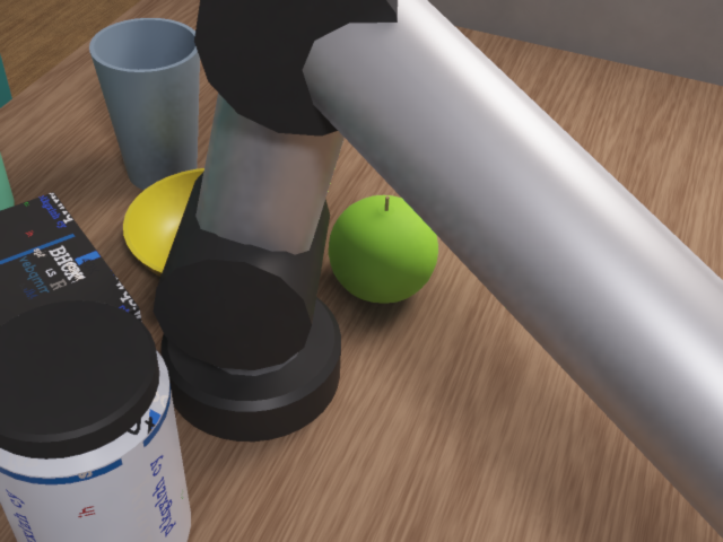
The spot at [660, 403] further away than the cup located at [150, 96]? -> no
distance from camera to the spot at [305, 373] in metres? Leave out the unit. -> 0.484
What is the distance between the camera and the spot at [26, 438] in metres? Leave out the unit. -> 0.331
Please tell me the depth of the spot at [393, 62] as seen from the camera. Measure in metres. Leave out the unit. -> 0.313
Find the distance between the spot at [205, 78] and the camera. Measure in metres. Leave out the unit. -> 0.767
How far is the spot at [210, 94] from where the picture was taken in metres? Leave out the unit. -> 0.749
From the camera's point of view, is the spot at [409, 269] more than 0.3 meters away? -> yes
